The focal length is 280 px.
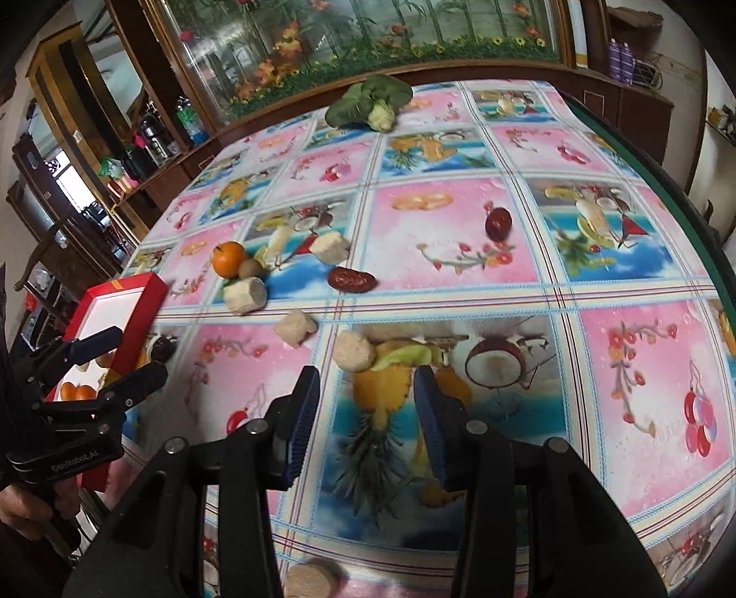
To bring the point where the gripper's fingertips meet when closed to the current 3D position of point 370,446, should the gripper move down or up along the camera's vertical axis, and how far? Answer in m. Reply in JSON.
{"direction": "down", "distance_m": 0.035}

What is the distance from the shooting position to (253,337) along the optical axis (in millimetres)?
195

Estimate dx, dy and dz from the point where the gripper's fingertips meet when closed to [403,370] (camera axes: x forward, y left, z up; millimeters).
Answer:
(21, -20, 0)

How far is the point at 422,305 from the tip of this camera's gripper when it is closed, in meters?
0.065

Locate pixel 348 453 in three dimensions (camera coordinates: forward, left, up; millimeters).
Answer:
(130, 8, -77)

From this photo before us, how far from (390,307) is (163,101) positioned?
69.13 inches

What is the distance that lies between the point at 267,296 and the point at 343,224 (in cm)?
9.1

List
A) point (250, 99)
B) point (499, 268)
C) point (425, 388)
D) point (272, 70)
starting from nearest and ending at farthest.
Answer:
point (425, 388) → point (499, 268) → point (272, 70) → point (250, 99)

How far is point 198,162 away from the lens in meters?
1.198

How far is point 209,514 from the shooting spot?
0.119 meters

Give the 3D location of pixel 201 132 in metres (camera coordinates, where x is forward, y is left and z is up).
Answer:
(1.116, 0.870, 0.906)

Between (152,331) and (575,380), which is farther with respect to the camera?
(152,331)

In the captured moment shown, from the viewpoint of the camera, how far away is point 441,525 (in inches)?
3.73

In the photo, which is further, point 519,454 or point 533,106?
point 533,106

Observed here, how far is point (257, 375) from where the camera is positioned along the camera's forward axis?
174 millimetres

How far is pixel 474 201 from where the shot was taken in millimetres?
215

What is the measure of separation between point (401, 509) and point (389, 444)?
3.5 centimetres

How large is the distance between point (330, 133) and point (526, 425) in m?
0.487

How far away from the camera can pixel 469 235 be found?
19.4 centimetres

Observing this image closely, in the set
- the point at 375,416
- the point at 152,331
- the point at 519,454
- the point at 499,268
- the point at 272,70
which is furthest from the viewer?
the point at 272,70

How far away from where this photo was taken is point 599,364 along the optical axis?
4.45 inches

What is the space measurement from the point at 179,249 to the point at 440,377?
14.94 inches

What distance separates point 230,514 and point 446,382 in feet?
0.392

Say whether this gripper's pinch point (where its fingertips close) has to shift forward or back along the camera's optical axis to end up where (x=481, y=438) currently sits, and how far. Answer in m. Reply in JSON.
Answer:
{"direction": "back", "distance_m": 0.059}

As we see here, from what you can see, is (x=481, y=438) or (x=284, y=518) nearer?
(x=481, y=438)

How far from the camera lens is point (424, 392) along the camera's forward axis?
9.9 cm

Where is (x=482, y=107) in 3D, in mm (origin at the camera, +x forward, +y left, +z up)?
(346, -189, 314)
